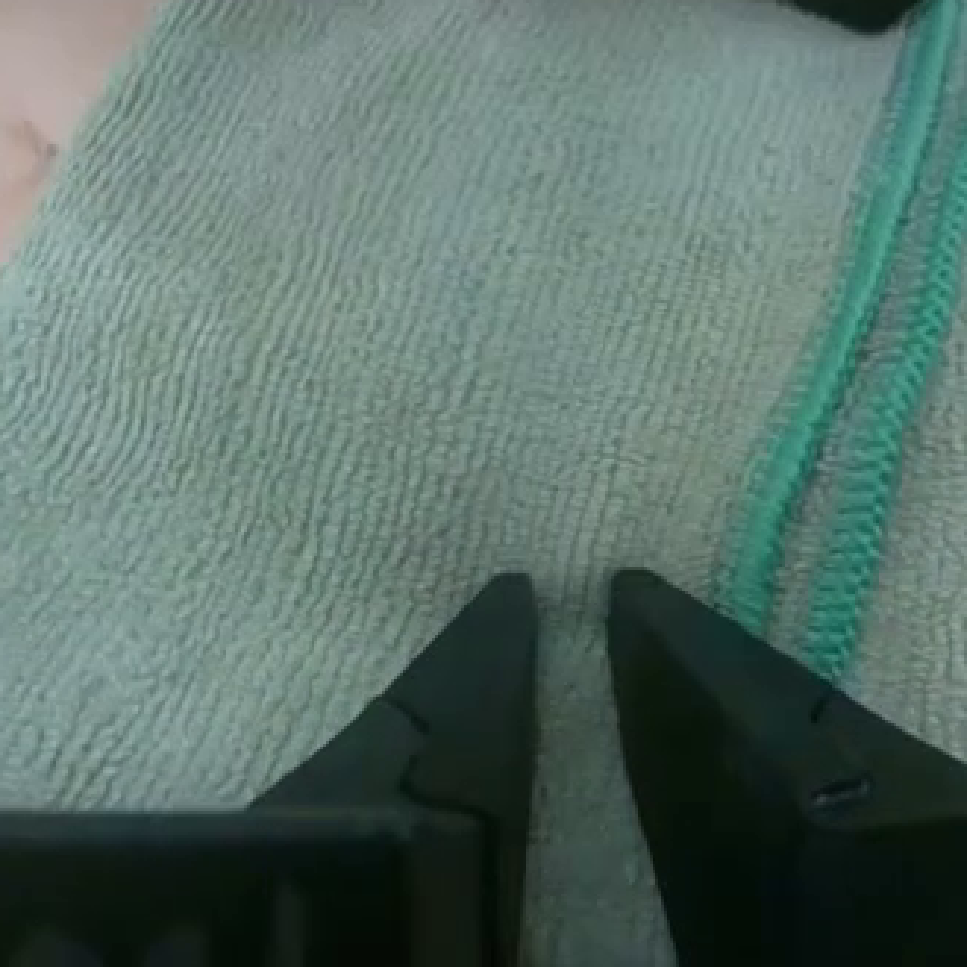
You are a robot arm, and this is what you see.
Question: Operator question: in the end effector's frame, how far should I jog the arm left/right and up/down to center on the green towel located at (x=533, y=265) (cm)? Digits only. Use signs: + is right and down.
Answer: (-0.3, -3.2)

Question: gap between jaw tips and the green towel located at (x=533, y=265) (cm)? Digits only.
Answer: 5.1

